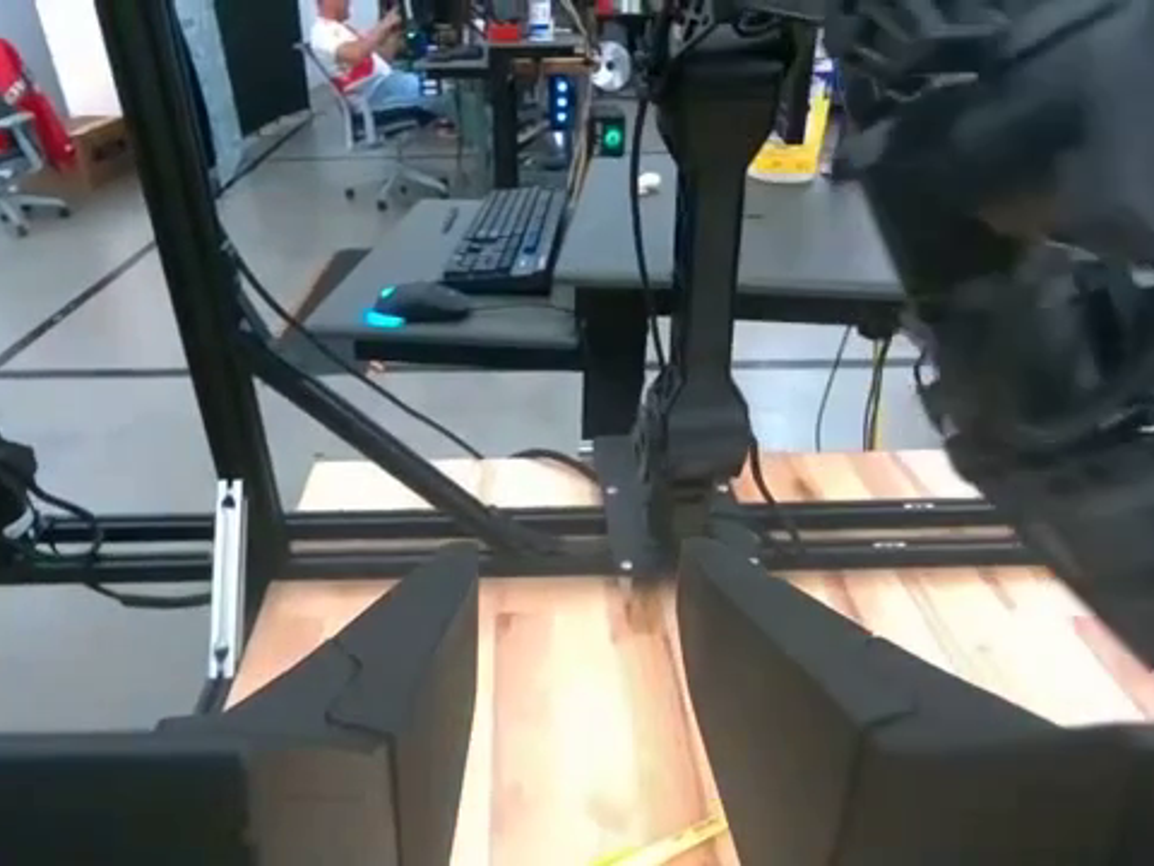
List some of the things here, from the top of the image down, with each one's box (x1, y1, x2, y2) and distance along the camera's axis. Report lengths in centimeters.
office chair: [296, 43, 450, 212]; 482.8 cm
cardboard box: [24, 115, 135, 202]; 493.3 cm
black keyboard: [442, 188, 565, 293]; 114.7 cm
gray desk: [308, 200, 579, 368]; 96.3 cm
black computer mouse: [373, 281, 471, 327]; 98.9 cm

